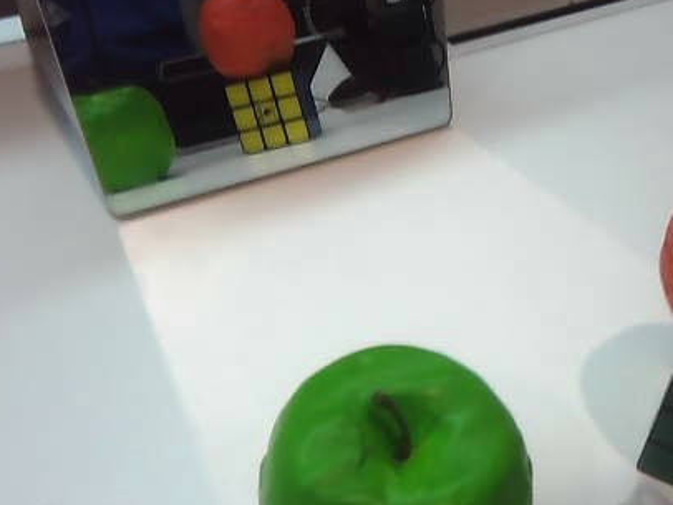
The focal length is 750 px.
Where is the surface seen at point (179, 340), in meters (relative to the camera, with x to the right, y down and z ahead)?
(-0.065, 0.037, 0.324)

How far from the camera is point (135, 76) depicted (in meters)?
0.363

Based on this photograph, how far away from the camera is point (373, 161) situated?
418 mm

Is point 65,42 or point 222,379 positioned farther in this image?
point 65,42

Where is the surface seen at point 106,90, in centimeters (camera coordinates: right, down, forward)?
(-10.3, -7.4, 36.0)

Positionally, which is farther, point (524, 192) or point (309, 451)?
point (524, 192)

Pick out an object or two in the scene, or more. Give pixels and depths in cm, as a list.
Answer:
- apple (395, 492): 19.1 cm

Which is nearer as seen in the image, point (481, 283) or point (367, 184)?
point (481, 283)

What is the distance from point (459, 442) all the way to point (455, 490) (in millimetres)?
15

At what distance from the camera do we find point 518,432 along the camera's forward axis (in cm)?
20.7

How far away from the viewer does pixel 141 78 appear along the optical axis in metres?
0.364

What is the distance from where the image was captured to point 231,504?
0.868ft

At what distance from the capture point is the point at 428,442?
20.3cm

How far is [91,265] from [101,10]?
4.45 inches

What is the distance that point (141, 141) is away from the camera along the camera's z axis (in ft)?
1.228

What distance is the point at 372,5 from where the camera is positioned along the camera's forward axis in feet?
1.307

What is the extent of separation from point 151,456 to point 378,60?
23.8 cm

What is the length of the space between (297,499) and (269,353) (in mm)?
126
